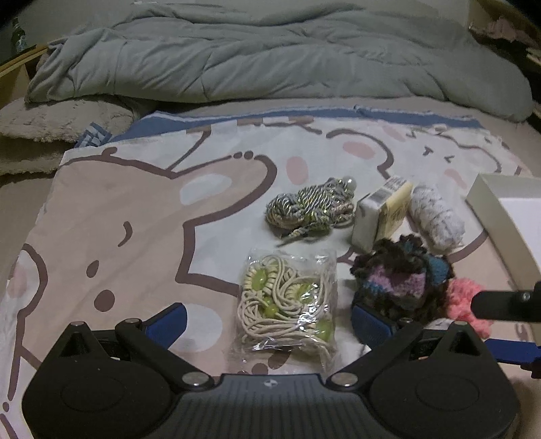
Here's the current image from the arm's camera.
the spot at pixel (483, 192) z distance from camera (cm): 24.1
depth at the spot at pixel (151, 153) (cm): 32.2
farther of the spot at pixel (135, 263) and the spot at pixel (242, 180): spot at pixel (242, 180)
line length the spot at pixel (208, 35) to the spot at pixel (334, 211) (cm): 58.0
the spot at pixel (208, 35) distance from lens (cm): 45.1
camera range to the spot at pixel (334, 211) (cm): 22.9
